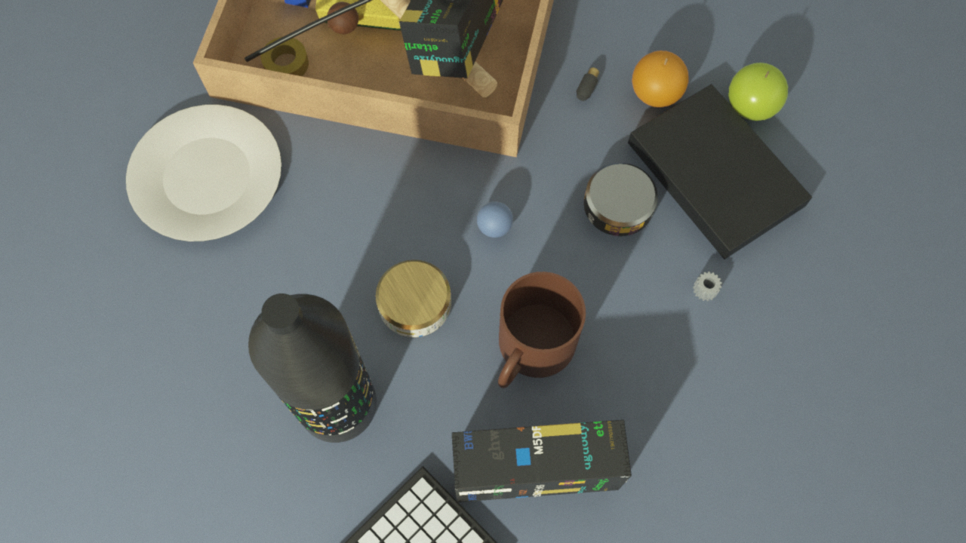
The camera sees the ball at pixel (494, 219) at a depth of 105.5 cm.
The camera sees the spot at pixel (63, 331) at a depth of 104.7 cm.
The camera sees the box at pixel (718, 170) at a depth of 109.5 cm.
The camera sees the spot at pixel (275, 403) at a depth of 101.5 cm.
The camera sees the gear at pixel (709, 281) at a depth of 106.0 cm.
